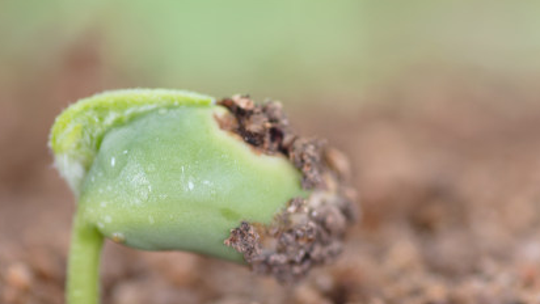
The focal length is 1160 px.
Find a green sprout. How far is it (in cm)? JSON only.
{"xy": [190, 191], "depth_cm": 6.5}
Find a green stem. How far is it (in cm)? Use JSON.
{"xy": [83, 302], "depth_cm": 7.0}
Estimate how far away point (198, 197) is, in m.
0.065
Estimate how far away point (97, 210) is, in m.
0.065
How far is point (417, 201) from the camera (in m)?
0.103
